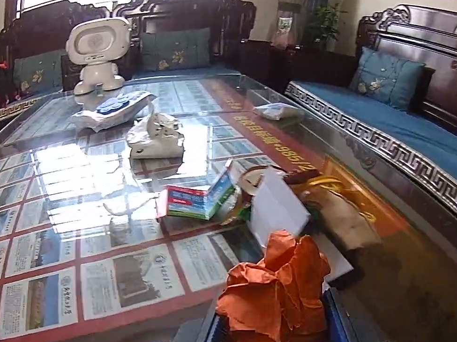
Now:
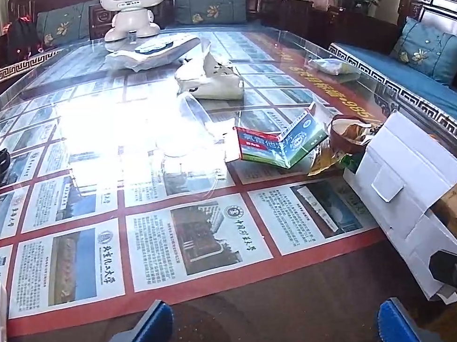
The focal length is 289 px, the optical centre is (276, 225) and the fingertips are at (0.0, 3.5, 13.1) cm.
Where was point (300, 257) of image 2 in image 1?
[206, 292]
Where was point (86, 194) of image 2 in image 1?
[53, 247]
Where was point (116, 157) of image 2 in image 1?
[76, 216]
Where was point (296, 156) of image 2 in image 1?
[213, 209]
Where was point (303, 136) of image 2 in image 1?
[220, 190]
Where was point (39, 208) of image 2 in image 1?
[18, 258]
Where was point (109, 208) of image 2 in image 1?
[69, 258]
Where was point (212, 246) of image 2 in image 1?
[140, 286]
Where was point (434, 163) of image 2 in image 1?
[291, 212]
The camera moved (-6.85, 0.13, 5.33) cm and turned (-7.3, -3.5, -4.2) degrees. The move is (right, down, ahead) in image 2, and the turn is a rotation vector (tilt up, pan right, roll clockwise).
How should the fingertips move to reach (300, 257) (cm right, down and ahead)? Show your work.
Match in image 1: (206, 292)
Lens distortion: small
With the camera's turn undone = (206, 292) rotated by (7.3, 3.5, 4.2) degrees = (222, 249)
Shift in x = 222 - 300 = -78 px
Pixels from centre = 222 - 276 = -54 px
Depth = (focal length * move right - pixels from centre * move ahead) / shift = (289 * (-6.85) - (-54) * 5.33) / (-78) = (-1979.65 - (-287.82)) / (-78) = -1691.83 / (-78) = 21.7 cm
Right of the camera = (x - centre x) * depth / focal length = (300 - 276) * 21.7 / 289 = 1.8 cm
Down from the camera = (y - centre y) * depth / focal length = (257 - 225) * 21.7 / 289 = 2.4 cm
Offset = (right, down, depth) - fingertips = (1.8, 2.4, 21.7) - (0.0, 3.5, 13.1) = (1.8, -1.1, 8.6) cm
Between the fingers? no
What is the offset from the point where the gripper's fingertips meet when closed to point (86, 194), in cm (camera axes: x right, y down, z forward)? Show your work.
Match in image 1: (53, 247)
Lens distortion: too large to triangulate
Depth ~ 22.0 cm
Right of the camera ~ -17.3 cm
Down from the camera ~ -2.9 cm
Offset = (right, down, depth) - fingertips = (-17.3, -2.9, 22.0) - (0.0, 3.5, 13.1) = (-17.3, -6.4, 8.9) cm
Between the fingers? no
